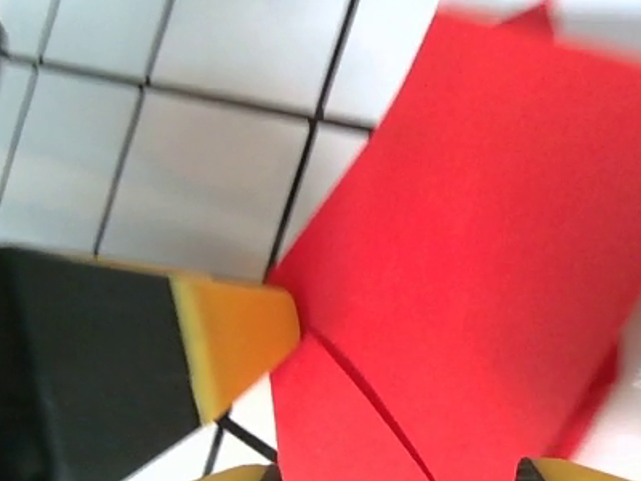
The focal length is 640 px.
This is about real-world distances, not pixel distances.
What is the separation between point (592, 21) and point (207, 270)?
142 millimetres

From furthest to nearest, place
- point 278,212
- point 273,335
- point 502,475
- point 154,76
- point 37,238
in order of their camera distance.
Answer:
point 37,238, point 154,76, point 278,212, point 273,335, point 502,475

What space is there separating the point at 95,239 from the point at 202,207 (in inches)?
2.67

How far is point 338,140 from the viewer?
0.629ft

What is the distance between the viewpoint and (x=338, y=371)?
0.17 metres

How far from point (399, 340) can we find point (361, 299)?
0.056 feet

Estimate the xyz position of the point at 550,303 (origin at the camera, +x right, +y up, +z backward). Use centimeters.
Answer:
(5.2, -1.4, -13.8)

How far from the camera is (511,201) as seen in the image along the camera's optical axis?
148 millimetres

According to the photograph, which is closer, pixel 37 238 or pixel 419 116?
pixel 419 116

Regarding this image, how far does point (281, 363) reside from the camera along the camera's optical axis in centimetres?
18.6

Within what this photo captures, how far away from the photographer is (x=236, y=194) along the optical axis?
0.22 meters

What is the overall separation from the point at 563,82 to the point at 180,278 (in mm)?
100

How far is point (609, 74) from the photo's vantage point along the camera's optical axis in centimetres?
13.7

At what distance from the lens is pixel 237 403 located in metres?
0.20

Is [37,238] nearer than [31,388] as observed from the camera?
No

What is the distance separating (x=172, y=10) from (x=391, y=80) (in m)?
0.12

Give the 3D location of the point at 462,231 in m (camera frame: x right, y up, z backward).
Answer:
(0.036, 0.002, -0.156)

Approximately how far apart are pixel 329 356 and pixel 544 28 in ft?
0.34

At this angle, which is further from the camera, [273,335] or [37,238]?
[37,238]

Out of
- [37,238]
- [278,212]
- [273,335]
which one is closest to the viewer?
[273,335]

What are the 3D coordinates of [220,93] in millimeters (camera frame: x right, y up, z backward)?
(-35, 52, -233)

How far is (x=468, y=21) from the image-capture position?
165 millimetres

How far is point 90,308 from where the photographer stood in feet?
0.47
